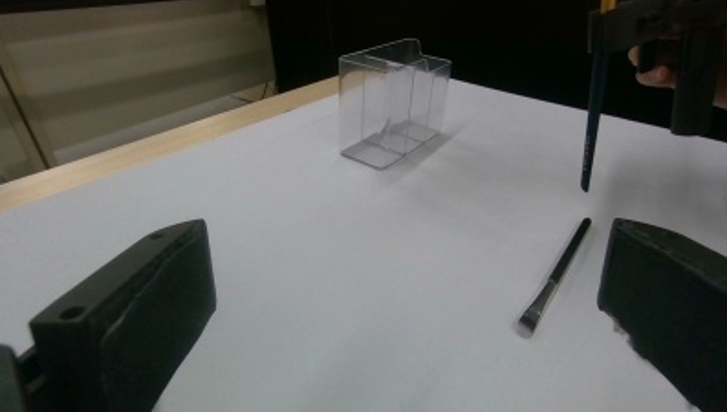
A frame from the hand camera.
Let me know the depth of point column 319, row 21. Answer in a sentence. I'd estimate 1.340 m.
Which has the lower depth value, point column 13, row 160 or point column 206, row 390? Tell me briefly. Going with point column 206, row 390.
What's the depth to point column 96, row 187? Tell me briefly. Close to 0.355 m.
